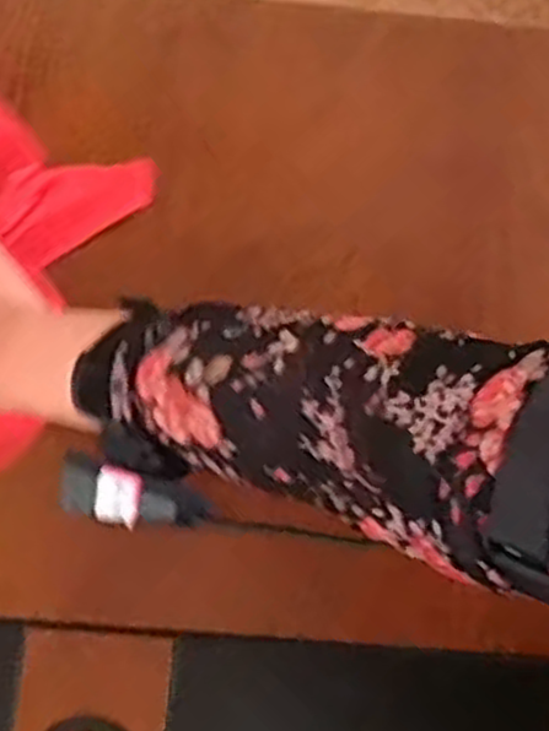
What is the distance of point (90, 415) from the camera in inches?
17.68

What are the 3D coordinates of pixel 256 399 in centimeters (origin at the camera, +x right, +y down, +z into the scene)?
(-0.6, 1.3, 36.1)

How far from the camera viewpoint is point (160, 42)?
568 millimetres

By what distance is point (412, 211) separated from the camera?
56.2cm

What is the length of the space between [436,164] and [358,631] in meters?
0.279

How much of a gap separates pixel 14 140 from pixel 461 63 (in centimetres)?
27.9

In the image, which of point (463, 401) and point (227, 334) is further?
point (227, 334)

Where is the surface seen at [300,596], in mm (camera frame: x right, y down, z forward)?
(15, 125, 518)

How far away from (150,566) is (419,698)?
0.171m

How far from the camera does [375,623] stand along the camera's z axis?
1.685 feet

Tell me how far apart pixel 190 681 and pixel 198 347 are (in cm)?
24.3

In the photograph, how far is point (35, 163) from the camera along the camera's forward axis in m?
0.561

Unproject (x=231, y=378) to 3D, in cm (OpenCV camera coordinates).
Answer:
(-1.6, 0.5, 36.8)

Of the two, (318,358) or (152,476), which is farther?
(152,476)

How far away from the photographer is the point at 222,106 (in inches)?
22.15

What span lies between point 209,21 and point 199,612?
35.0 cm

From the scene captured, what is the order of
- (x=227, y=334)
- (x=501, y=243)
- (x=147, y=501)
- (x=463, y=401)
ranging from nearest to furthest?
(x=463, y=401), (x=227, y=334), (x=147, y=501), (x=501, y=243)

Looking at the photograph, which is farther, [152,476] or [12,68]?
[12,68]

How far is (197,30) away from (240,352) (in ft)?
0.928

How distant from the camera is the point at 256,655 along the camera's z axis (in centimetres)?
54.1

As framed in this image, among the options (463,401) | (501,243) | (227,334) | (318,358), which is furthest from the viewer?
(501,243)

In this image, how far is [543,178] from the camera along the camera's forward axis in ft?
1.888

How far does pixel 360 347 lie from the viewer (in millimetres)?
338
